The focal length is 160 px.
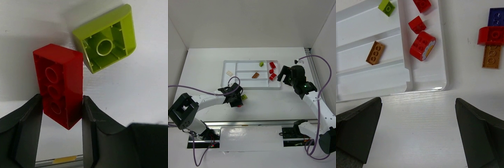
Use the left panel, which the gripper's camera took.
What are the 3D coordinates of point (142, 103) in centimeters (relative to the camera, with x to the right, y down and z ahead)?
(7.2, 2.4, 20.8)

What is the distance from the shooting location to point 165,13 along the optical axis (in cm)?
14.6

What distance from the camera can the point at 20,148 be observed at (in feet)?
0.25

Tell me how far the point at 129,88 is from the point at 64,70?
0.346 feet

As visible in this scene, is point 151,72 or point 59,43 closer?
point 59,43

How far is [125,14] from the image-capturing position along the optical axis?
0.376 ft

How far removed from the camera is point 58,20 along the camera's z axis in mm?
115

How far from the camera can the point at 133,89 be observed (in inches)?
7.42

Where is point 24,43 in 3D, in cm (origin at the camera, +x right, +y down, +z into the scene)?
(-4.5, -3.0, 11.5)

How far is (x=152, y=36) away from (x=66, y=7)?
88 mm

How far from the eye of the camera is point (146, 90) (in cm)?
19.7

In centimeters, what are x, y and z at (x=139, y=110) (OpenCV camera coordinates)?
(7.1, 3.4, 21.5)

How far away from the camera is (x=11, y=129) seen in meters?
0.07

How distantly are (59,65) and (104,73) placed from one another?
0.06 m

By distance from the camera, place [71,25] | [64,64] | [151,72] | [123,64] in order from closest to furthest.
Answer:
[64,64] → [71,25] → [123,64] → [151,72]

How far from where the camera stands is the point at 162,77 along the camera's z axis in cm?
19.3

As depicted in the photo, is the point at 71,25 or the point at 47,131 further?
the point at 47,131

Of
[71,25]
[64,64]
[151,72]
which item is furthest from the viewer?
[151,72]

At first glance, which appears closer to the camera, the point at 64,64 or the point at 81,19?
the point at 64,64

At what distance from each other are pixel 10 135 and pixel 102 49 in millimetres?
89

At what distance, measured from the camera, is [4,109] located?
0.14m

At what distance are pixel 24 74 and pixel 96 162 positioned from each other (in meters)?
0.09

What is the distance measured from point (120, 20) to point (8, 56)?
86mm
